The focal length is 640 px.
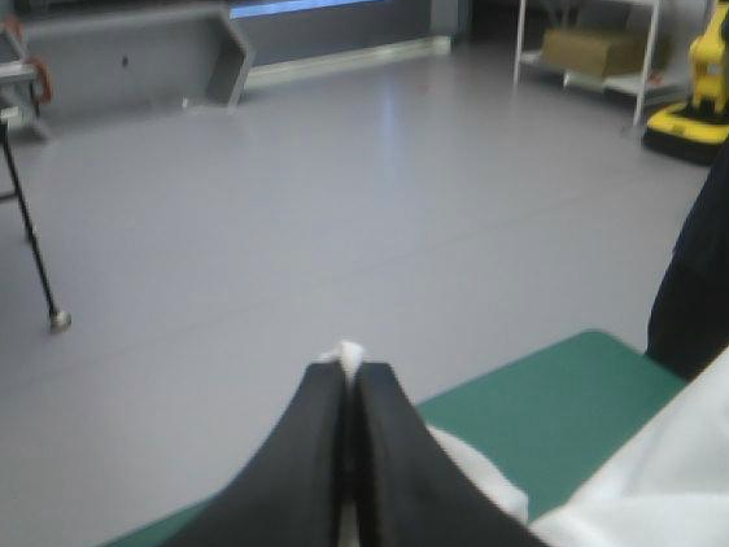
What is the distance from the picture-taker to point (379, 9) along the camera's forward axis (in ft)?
19.152

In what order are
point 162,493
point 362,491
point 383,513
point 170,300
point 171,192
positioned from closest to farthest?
point 383,513, point 362,491, point 162,493, point 170,300, point 171,192

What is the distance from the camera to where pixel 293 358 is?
7.579 feet

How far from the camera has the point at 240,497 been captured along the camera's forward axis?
75mm

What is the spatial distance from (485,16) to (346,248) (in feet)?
15.009

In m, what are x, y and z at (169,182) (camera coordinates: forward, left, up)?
(3.819, 1.176, 0.552)

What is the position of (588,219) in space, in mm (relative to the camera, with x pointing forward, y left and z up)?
(3085, -1064, 259)

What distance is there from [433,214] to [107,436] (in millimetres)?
1844

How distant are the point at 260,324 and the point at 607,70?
3417 millimetres

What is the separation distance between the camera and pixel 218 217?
11.004 feet

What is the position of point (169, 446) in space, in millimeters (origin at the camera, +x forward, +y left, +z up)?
(2004, 601, -532)

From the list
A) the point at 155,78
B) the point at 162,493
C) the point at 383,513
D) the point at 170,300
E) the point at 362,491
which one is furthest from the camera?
the point at 155,78

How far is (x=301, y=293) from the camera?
8.734 ft

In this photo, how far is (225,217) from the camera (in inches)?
131.89

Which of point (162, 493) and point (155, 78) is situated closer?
point (162, 493)

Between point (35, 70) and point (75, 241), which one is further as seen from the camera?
point (75, 241)

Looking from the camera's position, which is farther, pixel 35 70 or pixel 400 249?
pixel 400 249

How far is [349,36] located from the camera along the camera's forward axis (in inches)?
228.05

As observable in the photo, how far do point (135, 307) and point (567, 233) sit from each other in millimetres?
1940

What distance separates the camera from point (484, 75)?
554.9 cm

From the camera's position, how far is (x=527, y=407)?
2.928 feet

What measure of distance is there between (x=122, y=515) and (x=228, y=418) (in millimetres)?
413

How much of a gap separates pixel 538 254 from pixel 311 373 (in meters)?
2.828
